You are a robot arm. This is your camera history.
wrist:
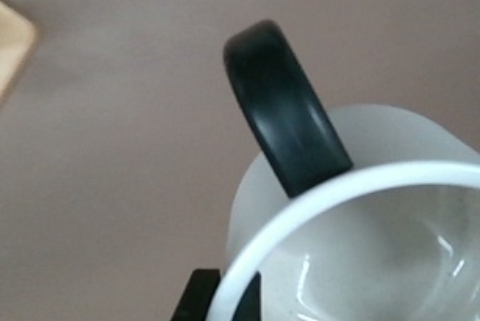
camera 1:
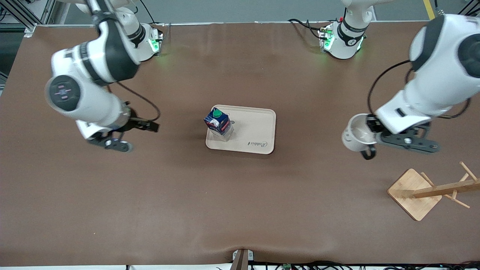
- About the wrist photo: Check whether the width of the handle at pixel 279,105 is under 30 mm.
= yes
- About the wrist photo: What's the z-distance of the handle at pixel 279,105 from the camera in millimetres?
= 124
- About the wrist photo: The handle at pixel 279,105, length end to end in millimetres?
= 36
